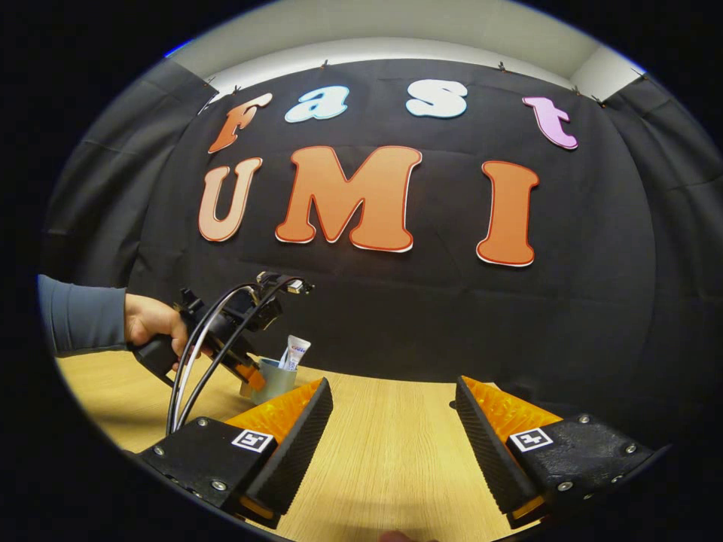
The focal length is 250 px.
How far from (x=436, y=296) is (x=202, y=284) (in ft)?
2.481

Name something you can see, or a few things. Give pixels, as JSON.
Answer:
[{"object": "wall cloth", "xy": [600, 301]}]

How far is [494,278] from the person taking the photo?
19.87 inches

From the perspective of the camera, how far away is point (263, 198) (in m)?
0.637

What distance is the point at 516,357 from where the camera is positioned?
19.79 inches

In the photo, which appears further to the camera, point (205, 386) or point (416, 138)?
point (416, 138)

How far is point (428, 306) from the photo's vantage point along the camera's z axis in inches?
21.62

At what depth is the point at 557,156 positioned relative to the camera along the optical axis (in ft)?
1.411

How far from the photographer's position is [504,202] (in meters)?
0.481

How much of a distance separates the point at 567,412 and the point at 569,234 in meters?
0.640

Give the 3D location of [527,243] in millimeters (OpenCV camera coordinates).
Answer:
(394, -80, 474)

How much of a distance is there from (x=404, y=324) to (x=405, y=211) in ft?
1.009

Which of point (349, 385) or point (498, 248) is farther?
point (349, 385)

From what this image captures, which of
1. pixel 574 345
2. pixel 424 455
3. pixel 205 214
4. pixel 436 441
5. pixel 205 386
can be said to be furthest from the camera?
pixel 205 214

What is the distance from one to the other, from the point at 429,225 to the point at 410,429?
1.633ft

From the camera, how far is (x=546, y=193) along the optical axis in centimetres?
45.1

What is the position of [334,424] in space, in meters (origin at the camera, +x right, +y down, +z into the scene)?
(-0.062, 0.327, 0.369)

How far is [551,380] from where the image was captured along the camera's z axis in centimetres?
46.4
